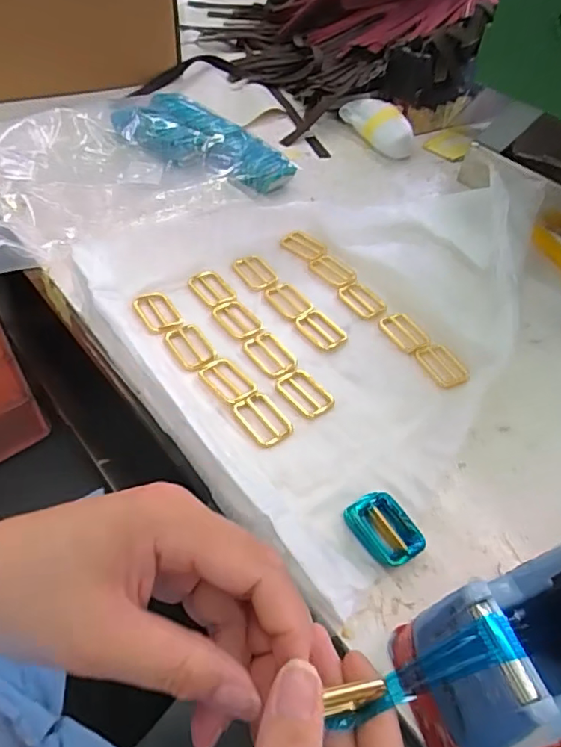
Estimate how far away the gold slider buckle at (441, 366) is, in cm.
44.6
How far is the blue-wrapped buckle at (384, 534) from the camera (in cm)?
33.9
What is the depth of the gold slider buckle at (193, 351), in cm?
43.6
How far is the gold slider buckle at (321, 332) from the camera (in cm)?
46.3
